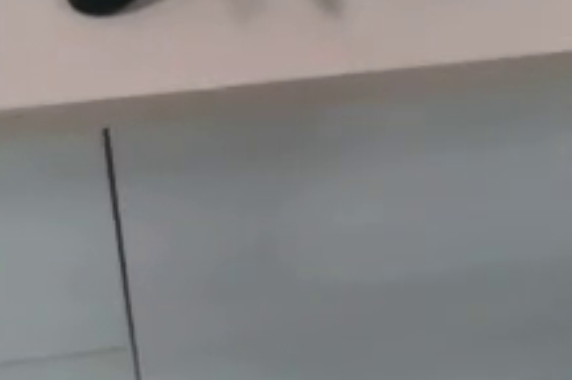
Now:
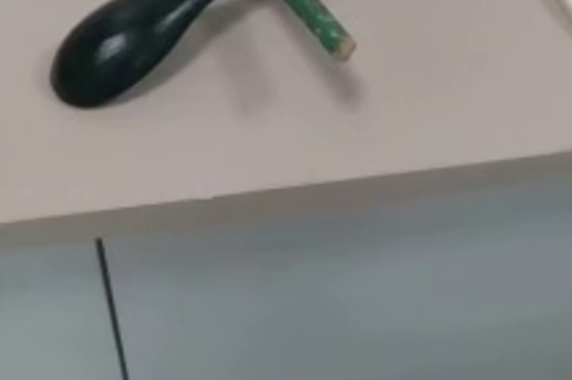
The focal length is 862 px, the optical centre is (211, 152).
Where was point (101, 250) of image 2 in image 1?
[107, 141]
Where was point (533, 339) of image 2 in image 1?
[505, 261]
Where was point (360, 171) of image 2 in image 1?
[343, 68]
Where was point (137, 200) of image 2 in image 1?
[145, 89]
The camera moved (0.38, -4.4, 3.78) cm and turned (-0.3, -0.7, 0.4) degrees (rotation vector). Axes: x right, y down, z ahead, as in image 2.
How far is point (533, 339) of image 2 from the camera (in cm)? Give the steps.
Same point in image 1: (505, 261)
Lens distortion: small
Without the rotation = (505, 261) rotated by (0.3, 0.7, -0.4) degrees = (517, 255)
Disparity in y = 255 - 339 = -84 px
Pixels from centre = 255 - 152 = 103 px
Depth = (focal length * move down - pixels from centre * move ahead) / disparity = (862 * (-4.4) - 103 * 3.78) / (-84) = (-3792.8 - 389.34) / (-84) = -4182.14 / (-84) = 49.8 cm
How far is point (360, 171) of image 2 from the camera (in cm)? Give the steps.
Same point in image 1: (343, 68)
Lens distortion: small
Without the rotation = (343, 68) rotated by (0.3, 0.7, -0.4) degrees = (353, 62)
Disparity in y = 62 - 171 = -109 px
Pixels from centre = 62 - 152 = -90 px
Depth = (focal length * move down - pixels from centre * move ahead) / disparity = (862 * (-4.4) - (-90) * 3.78) / (-109) = (-3792.8 - (-340.2)) / (-109) = -3452.6 / (-109) = 31.7 cm
